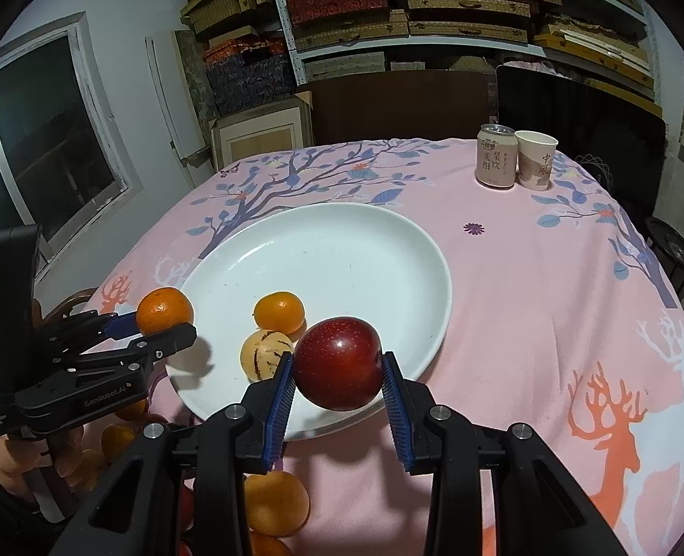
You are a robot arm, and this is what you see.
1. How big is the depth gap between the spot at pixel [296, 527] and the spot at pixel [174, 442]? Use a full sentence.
The spot at pixel [296, 527] is more remote from the camera than the spot at pixel [174, 442] by 4.8 cm.
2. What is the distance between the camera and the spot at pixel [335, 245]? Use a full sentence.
In this image, the depth of the spot at pixel [335, 245] is roughly 30.2 cm.
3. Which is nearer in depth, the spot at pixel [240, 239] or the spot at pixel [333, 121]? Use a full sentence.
Of the spot at pixel [240, 239] and the spot at pixel [333, 121], nearest the camera position is the spot at pixel [240, 239].
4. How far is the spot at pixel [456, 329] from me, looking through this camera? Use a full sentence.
The camera is separated from the spot at pixel [456, 329] by 21.1 cm.
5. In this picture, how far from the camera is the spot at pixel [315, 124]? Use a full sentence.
The estimated depth of the spot at pixel [315, 124] from the camera is 122.9 cm.
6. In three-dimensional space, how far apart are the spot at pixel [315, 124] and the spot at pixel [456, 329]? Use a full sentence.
In the real scene, the spot at pixel [315, 124] and the spot at pixel [456, 329] are separated by 131.2 cm, point to point.
